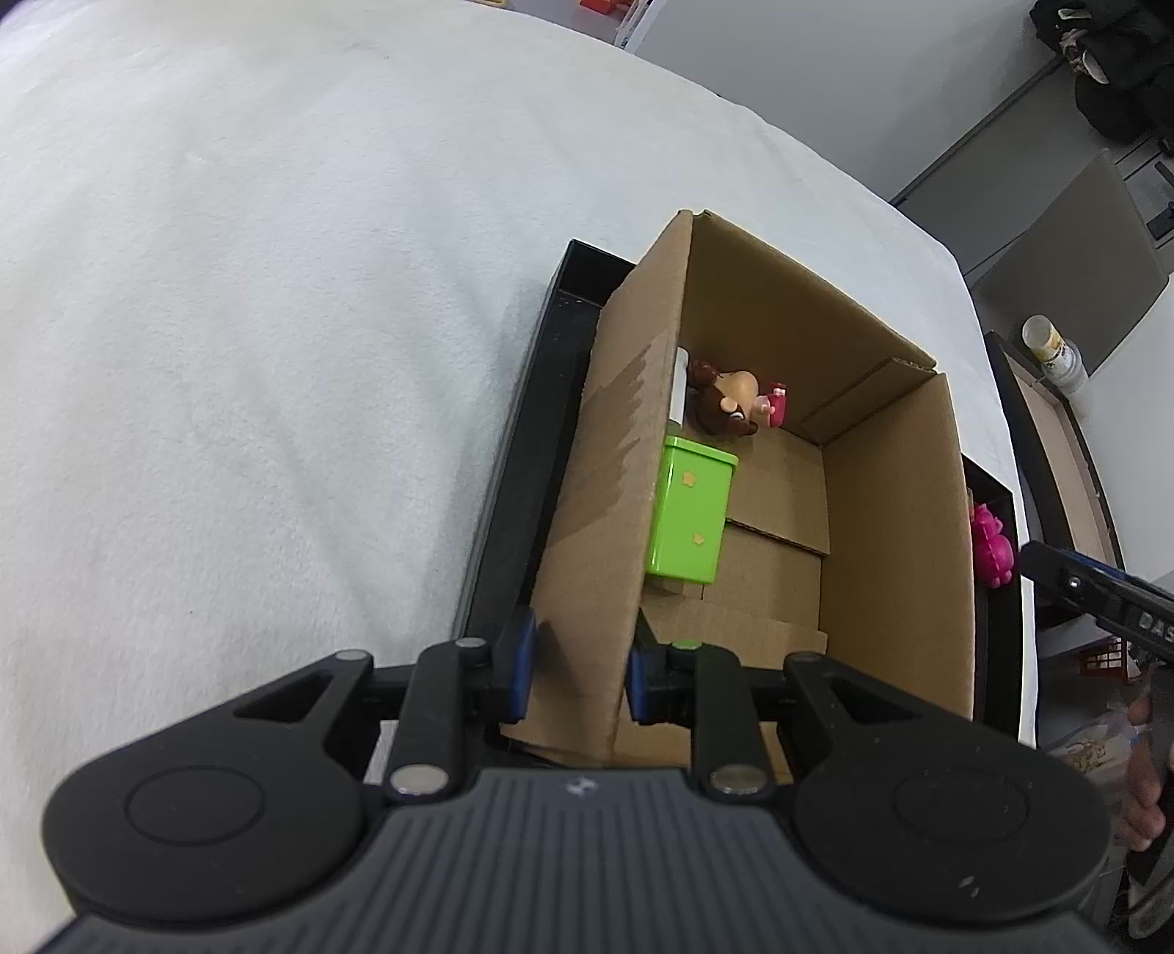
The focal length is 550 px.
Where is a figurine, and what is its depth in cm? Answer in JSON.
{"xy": [727, 404], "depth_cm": 25.5}
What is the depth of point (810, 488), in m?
0.296
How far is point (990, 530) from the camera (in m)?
0.346
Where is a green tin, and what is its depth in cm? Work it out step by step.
Pixel: (690, 514)
Edge pixels: (677, 581), (702, 444)
Apparent size = √((702 - 677)² + (581 - 444)²) = 139 px
Actual size ≈ 5.2 cm
Distance = focal length · actual size / apparent size = 550 · 5.2 / 139 = 20.6 cm
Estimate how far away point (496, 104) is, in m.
0.336
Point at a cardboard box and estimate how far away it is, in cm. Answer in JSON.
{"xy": [899, 529], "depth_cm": 23.9}
